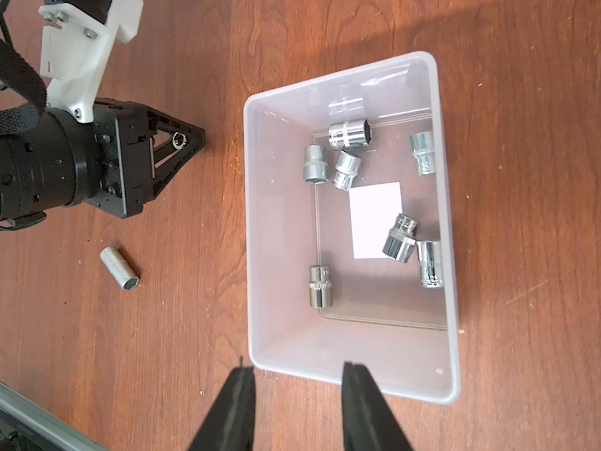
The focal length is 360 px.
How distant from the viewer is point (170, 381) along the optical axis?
0.346 m

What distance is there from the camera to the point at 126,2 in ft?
0.747

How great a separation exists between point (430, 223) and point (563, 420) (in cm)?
11.4

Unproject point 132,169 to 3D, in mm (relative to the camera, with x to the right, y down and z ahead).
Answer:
(-113, -36, 240)

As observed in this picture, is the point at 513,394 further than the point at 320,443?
No

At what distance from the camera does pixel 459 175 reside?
0.219 m

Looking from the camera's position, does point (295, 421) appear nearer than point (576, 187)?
No

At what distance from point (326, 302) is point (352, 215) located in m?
0.058

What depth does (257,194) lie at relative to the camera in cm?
21.3

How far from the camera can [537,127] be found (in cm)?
19.8

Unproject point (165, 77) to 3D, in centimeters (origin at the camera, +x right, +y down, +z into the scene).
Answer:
(-13.3, -13.7, 34.3)

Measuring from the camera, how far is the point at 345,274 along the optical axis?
256 mm

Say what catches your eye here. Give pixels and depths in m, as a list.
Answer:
- storage box (254, 230): 0.211 m

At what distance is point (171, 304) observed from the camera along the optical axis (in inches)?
13.51

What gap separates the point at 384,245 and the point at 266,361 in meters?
0.094

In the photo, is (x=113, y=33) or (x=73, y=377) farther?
(x=73, y=377)

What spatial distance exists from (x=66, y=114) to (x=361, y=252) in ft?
0.688

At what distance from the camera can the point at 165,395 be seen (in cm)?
34.9
